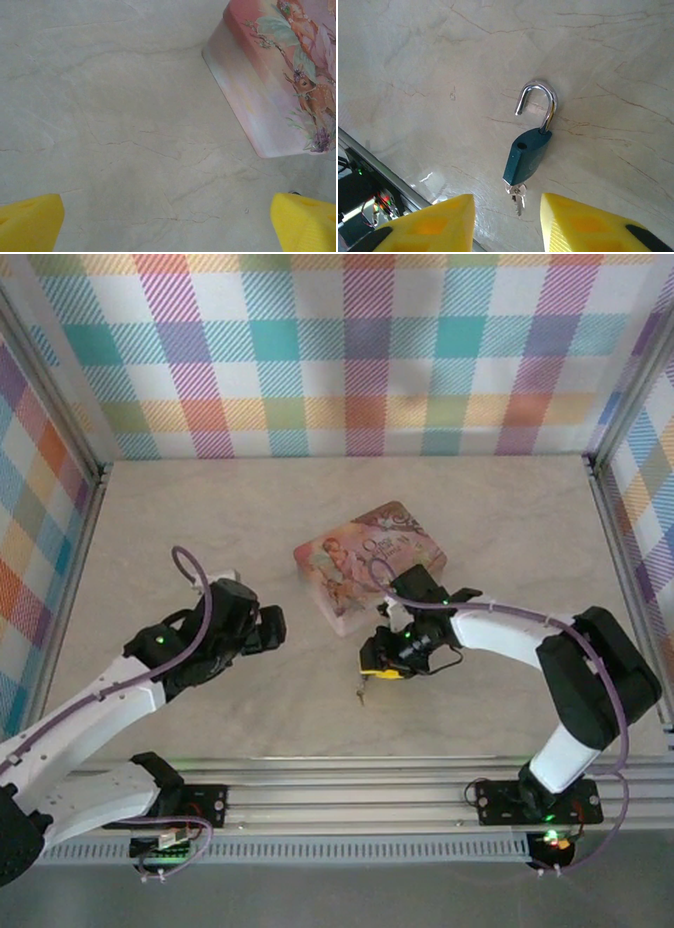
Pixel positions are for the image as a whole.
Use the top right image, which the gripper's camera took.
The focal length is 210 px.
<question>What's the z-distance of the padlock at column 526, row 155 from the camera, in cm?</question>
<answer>9.7</answer>
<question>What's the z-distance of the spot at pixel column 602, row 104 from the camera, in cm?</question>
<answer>8.4</answer>
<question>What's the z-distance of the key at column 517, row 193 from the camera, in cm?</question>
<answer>14.0</answer>
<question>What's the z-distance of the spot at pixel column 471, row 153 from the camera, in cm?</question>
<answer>15.9</answer>
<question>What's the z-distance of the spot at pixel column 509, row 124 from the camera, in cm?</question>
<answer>12.1</answer>
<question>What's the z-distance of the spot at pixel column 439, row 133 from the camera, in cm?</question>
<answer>17.6</answer>
